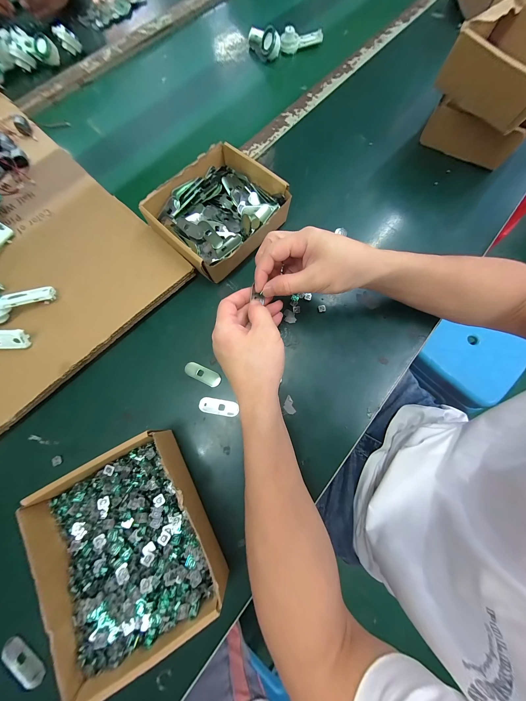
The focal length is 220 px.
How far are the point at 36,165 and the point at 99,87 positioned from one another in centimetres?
24.8

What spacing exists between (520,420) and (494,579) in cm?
16.4

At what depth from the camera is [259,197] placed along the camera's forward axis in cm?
33.2

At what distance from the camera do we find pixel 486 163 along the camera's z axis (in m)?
0.38

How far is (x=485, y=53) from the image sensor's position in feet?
0.91

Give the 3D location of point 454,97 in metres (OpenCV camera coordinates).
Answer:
(0.282, -0.373, 0.330)

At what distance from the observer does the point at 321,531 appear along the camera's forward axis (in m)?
0.22

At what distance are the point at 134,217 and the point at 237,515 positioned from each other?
1.434 feet

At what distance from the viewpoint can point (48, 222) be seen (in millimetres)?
352

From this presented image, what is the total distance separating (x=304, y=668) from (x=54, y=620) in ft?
0.70

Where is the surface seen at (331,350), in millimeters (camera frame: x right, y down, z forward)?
(94, 1, 309)

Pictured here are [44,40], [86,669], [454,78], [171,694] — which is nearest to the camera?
[86,669]

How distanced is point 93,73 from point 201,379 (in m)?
0.69

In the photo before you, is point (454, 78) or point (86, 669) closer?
point (86, 669)

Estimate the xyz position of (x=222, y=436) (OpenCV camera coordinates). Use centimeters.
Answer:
(-4.9, 10.5, 27.3)

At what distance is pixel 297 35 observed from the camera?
0.47 m

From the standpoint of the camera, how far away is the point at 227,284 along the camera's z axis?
331 mm

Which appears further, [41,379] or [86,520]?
[41,379]

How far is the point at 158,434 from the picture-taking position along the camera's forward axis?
0.23m

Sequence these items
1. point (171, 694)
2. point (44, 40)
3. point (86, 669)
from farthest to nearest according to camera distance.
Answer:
1. point (44, 40)
2. point (171, 694)
3. point (86, 669)

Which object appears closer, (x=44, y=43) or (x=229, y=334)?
(x=229, y=334)

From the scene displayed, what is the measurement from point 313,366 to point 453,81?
0.45 meters

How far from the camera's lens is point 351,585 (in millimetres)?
370
